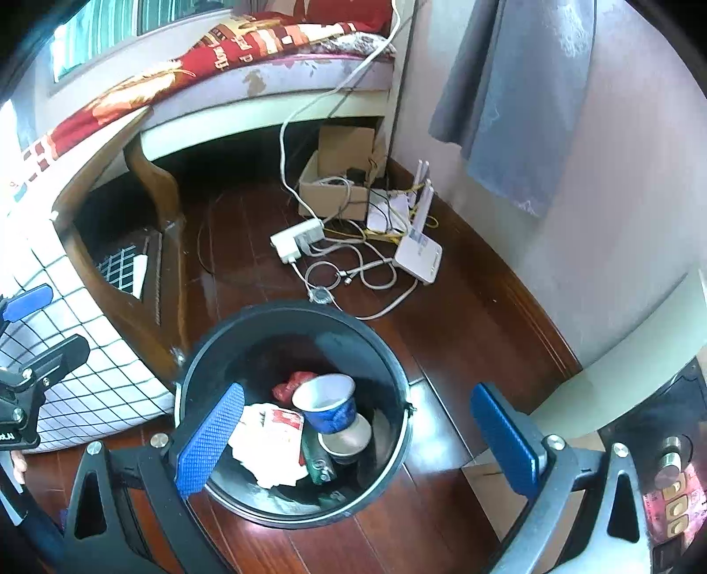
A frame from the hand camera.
The actual distance between the black round bin at 292,316 and the red-and-white packet at 279,426 is close to 15.7 cm.
Of the black round bin at 292,316 and the power strip at 296,241, the one in front from the camera's view is the black round bin.
Checking the white router at 418,256 against the blue paper cup at 329,404, the farther from the camera turns out to be the white router.
Measured point to point, the white router at 418,256 and the cardboard box at 340,177 are 39.8 cm apart.
Seen from the camera, the red wrapper at 292,384 lies at a depth of 39.3 cm.
The straight-line distance between the power strip at 296,241 and the dark green can at 316,464 is 50.7 cm.
The distance between the camera and the surface at 252,414 comes out to 34.3 cm.
The red-and-white packet at 279,426 sits 33.5 cm from the camera.
